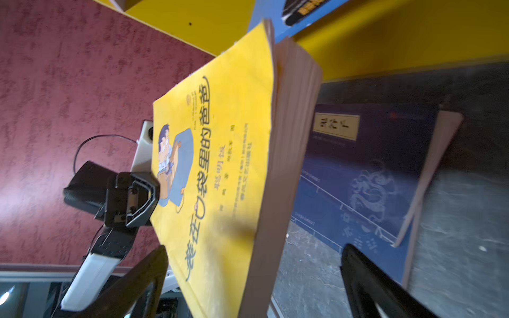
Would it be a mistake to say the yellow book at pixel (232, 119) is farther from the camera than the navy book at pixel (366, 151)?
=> Yes
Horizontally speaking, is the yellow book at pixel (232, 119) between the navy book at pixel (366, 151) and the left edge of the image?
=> Yes
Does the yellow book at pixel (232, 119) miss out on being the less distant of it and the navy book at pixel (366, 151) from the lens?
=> No
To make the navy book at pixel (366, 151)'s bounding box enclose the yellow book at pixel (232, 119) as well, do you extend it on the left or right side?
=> Left
